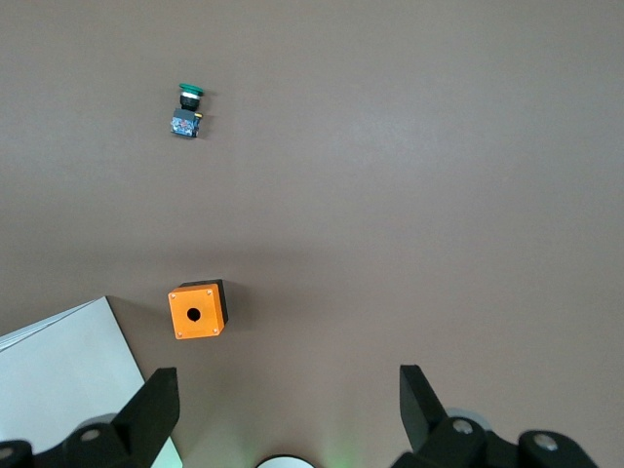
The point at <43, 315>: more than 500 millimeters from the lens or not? yes
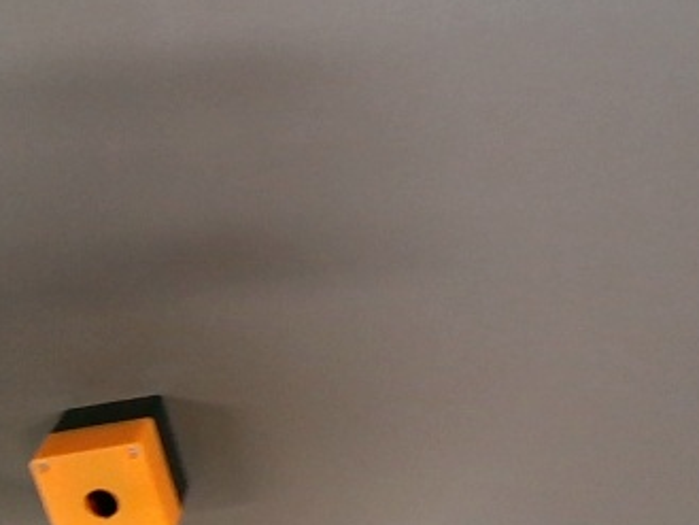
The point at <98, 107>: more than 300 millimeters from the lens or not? yes
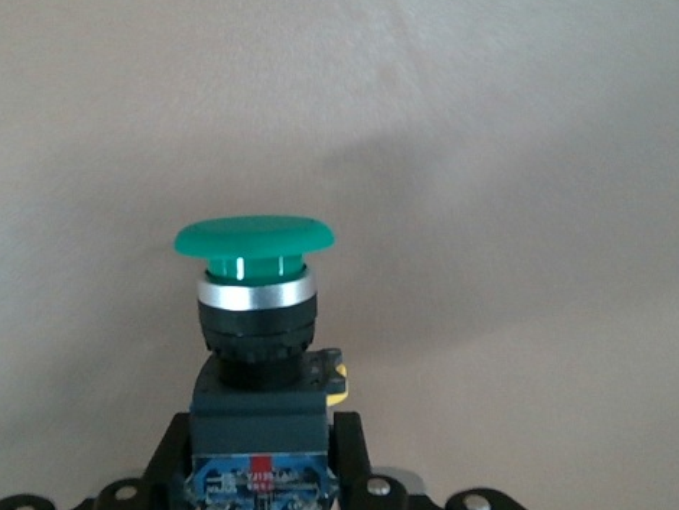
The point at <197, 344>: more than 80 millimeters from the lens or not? yes
